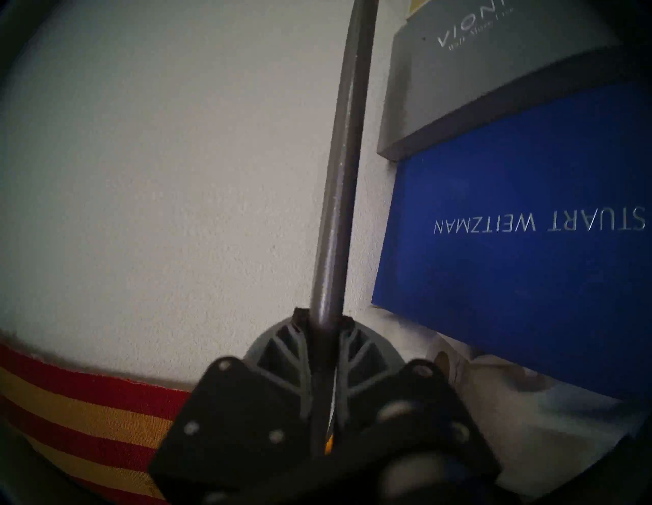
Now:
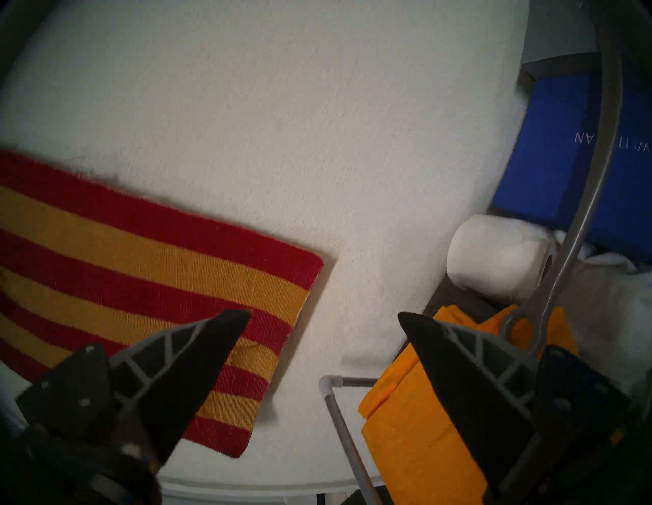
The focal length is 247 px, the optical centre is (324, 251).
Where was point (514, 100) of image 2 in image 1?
[386, 181]
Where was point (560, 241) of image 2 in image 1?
[448, 342]
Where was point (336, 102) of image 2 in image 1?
[184, 239]
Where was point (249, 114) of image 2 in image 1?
[100, 269]
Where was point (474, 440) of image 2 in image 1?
on the gripper
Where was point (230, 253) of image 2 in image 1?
[113, 401]
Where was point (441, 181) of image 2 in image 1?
hidden
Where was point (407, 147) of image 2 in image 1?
[273, 264]
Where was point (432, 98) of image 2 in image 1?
[290, 211]
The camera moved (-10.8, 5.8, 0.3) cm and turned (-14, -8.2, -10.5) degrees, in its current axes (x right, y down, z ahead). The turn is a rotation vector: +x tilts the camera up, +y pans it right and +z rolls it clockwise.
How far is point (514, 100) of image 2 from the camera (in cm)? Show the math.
Match in image 1: (386, 181)
Lens distortion: too large to triangulate
Depth: about 28.4 cm
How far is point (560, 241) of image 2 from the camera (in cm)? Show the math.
Match in image 1: (448, 342)
Lens distortion: too large to triangulate
Depth: about 21.2 cm
